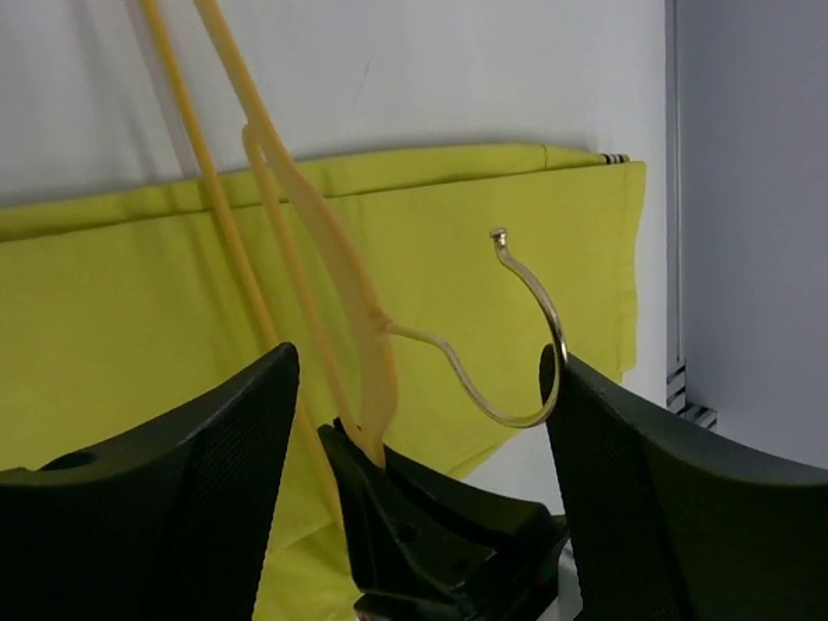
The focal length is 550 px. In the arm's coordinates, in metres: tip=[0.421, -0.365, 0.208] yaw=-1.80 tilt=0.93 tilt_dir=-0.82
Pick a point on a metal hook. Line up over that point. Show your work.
Metal hook: pixel (559, 367)
Spot straight below the gripper: (217, 282)
Offset right in the picture ≈ 0.016 m
Offset up in the picture ≈ 0.003 m
Picture right, in the arm's axes = (cos(yaw), sin(yaw)) = (cos(-1.80), sin(-1.80)) = (-0.227, -0.974)
Picture up, in the arm's axes = (-sin(yaw), cos(yaw)) = (0.974, -0.227)
Move = offset right × picture right + offset up × picture up = 0.016 × (-0.227, -0.974) + 0.003 × (0.974, -0.227) = (-0.001, -0.016) m
New position = tip + move = (0.421, -0.365) + (-0.001, -0.016) = (0.420, -0.381) m
Length of the move = √((-0.001)² + (-0.016)²) = 0.016 m
Lined up already (within 0.02 m)? 0.016 < 0.02, so yes
